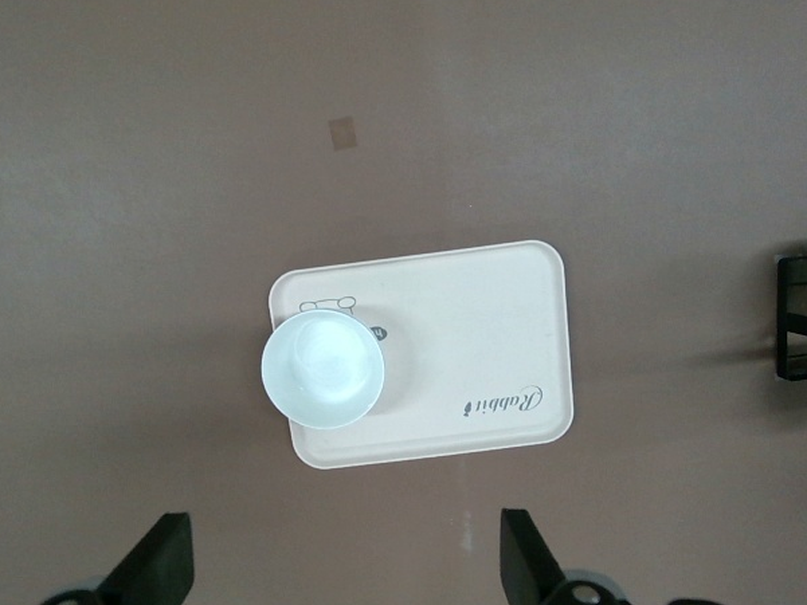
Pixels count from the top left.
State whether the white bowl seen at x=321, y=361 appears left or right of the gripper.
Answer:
left
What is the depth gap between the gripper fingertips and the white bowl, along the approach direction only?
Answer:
376 mm
